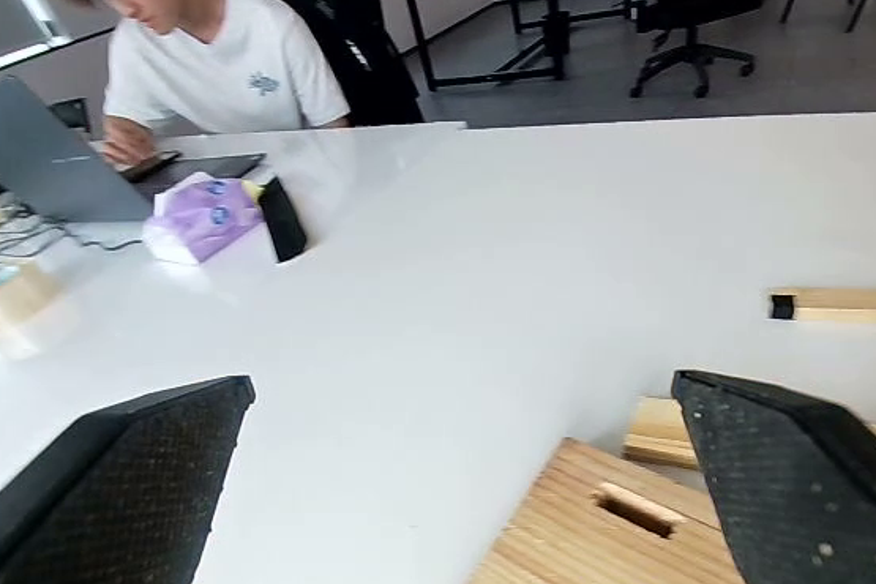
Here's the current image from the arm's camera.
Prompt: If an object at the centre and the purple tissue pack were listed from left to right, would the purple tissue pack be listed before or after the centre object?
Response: Before

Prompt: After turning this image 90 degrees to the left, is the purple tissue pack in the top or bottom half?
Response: Bottom

